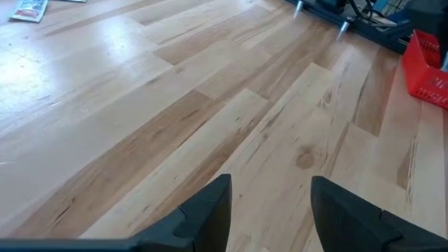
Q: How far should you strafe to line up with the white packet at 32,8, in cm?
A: left by 30 centimeters
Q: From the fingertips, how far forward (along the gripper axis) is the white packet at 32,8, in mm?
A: 281 millimeters
